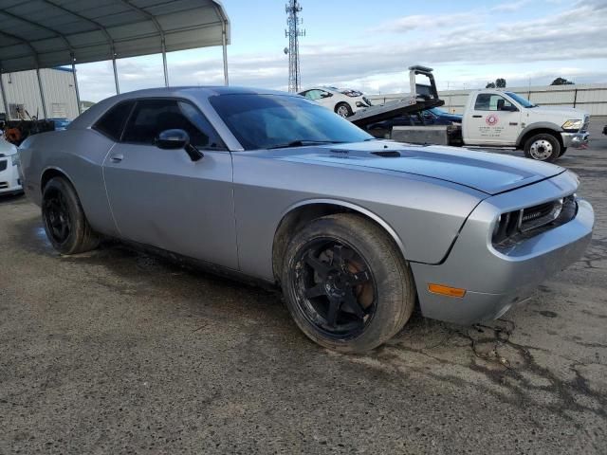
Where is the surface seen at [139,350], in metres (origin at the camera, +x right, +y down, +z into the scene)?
(-0.93, 0.70, 2.82)

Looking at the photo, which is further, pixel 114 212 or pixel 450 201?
pixel 114 212

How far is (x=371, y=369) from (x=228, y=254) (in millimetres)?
1184

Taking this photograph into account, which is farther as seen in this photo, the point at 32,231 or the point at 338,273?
the point at 32,231

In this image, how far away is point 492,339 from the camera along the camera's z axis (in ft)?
9.45

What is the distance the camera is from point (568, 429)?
205 cm

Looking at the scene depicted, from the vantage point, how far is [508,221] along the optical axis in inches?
93.3

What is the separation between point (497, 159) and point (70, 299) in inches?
122

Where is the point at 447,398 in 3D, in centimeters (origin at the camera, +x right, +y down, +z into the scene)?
(67, 80, 230)

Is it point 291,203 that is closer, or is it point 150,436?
point 150,436

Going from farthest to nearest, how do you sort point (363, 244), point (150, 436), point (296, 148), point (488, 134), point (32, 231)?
point (488, 134) → point (32, 231) → point (296, 148) → point (363, 244) → point (150, 436)

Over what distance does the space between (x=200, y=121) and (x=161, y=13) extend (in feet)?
34.2

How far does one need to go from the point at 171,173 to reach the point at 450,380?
2200 millimetres

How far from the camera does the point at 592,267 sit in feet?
13.6

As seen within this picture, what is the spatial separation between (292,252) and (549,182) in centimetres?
148

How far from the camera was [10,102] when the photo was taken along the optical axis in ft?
118

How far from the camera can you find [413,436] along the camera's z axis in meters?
2.04

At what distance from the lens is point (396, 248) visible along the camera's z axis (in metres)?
2.49

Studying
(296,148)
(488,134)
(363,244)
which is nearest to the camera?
(363,244)

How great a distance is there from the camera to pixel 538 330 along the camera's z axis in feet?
9.84

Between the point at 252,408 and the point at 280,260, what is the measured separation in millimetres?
969

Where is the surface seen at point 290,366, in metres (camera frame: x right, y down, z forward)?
(-0.07, 0.74, 2.62)

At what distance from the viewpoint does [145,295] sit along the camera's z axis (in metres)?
3.68
